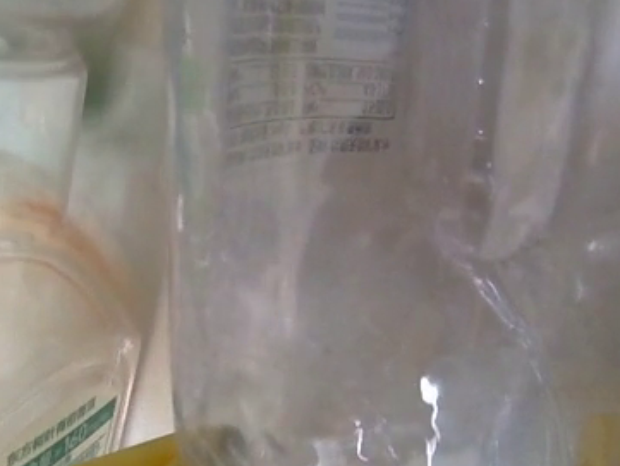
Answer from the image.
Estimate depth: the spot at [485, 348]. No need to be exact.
The spot at [485, 348] sits about 0.10 meters away.

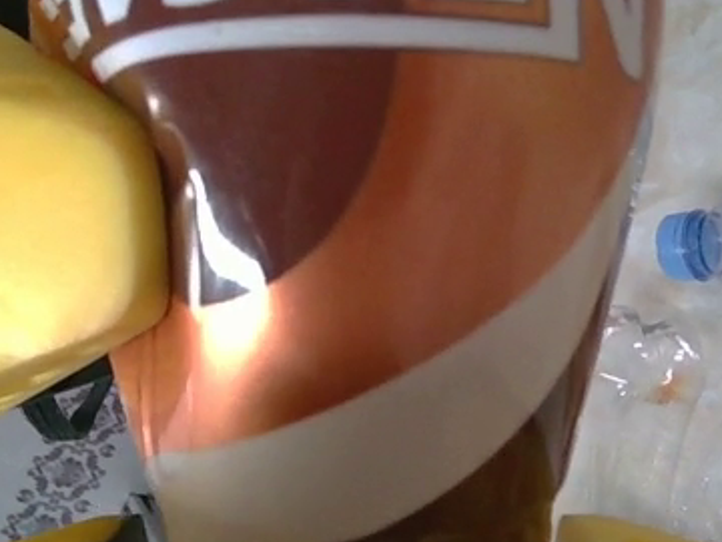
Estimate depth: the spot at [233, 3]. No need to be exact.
The spot at [233, 3] sits about 0.06 meters away.

